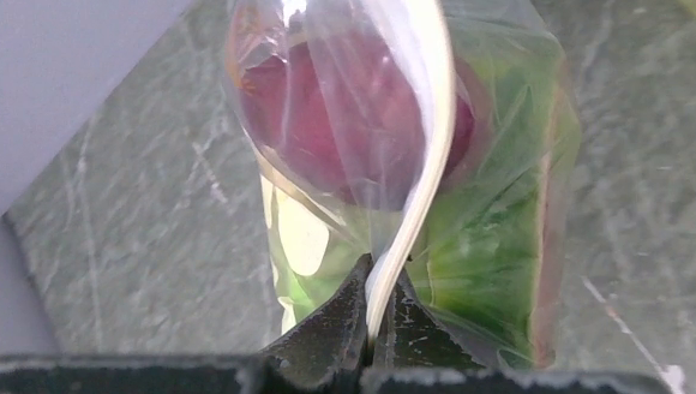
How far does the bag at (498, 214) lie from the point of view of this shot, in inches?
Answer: Around 6.3 inches.
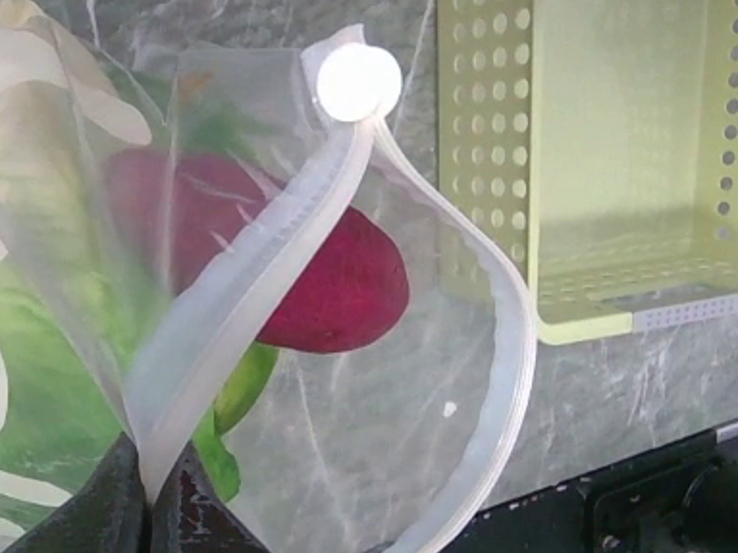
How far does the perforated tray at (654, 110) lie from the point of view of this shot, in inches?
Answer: Around 21.5 inches.
